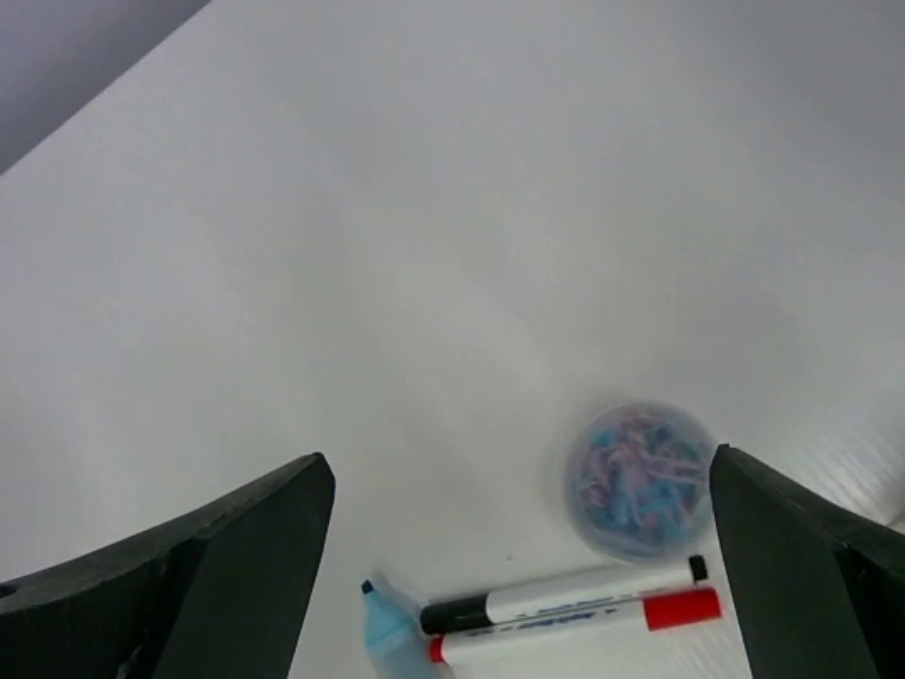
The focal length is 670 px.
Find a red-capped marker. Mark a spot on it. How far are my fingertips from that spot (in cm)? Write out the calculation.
Where the fingertips would meet: pixel (520, 465), depth ≈ 14.9 cm
Red-capped marker: pixel (654, 613), depth ≈ 26.5 cm
Ahead = object depth − fingertip depth = 26.5 − 14.9 = 11.6 cm
Right of the fingertips ≈ 4.9 cm
Down from the fingertips ≈ 7.5 cm
Total distance = √(ahead² + right² + down²) = √(11.6² + 4.9² + 7.5²) = 14.7 cm
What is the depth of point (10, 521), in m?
0.328
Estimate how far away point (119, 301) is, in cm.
34.1
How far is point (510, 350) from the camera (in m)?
0.303
